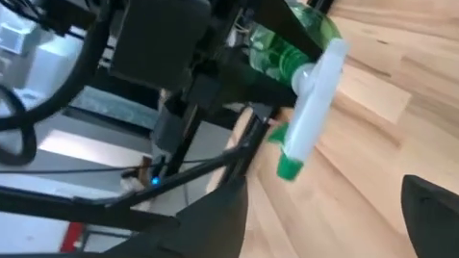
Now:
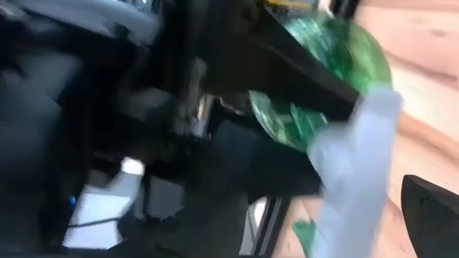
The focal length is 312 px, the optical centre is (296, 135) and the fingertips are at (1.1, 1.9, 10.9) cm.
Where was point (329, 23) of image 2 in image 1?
[309, 10]
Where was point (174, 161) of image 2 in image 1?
[214, 68]
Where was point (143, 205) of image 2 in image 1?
[188, 92]
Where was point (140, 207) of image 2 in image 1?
[186, 93]
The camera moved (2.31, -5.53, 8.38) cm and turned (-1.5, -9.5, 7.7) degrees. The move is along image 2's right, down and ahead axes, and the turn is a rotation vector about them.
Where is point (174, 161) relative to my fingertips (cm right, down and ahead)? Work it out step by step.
Same point in image 1: (214, 68)
Lens distortion: small
Corrected for the turn = (214, 68) rotated by (1.5, 9.5, -7.7) degrees = (259, 70)
Parallax in y = 70 − 161 = -91 px
Pixels from centre = 70 − 135 = -65 px
Depth = (focal length × move down − pixels from centre × move ahead) / parallax = (312 × (-5.53) − (-65) × 8.38) / (-91) = (-1725.36 − (-544.7)) / (-91) = -1180.66 / (-91) = 13.0 cm
Right of the camera = (x − centre x) × depth / focal length = (174 − 296) × 13.0 / 312 = -5.1 cm
Down from the camera = (y − centre y) × depth / focal length = (161 − 135) × 13.0 / 312 = 1.1 cm
From the fingertips = (right, down, depth) − fingertips = (-5.1, 1.1, 13.0) − (1.1, 1.9, 10.9) = (-6.2, -0.8, 2.1) cm
Would closing now pinch that exact spot? no
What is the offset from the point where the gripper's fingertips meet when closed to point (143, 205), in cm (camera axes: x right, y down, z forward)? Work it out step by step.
Same point in image 1: (188, 92)
Lens distortion: small
Corrected for the turn = (188, 92) rotated by (1.5, 9.5, -7.7) degrees = (238, 97)
Parallax in y = 97 − 205 = -108 px
Pixels from centre = 97 − 135 = -38 px
Depth = (focal length × move down − pixels from centre × move ahead) / parallax = (312 × (-5.53) − (-38) × 8.38) / (-108) = (-1725.36 − (-318.44)) / (-108) = -1406.92 / (-108) = 13.0 cm
Right of the camera = (x − centre x) × depth / focal length = (143 − 296) × 13.0 / 312 = -6.4 cm
Down from the camera = (y − centre y) × depth / focal length = (205 − 135) × 13.0 / 312 = 2.9 cm
From the fingertips = (right, down, depth) − fingertips = (-6.4, 2.9, 13.0) − (1.1, 1.9, 10.9) = (-7.5, 1.0, 2.1) cm
Would closing now pinch that exact spot? no
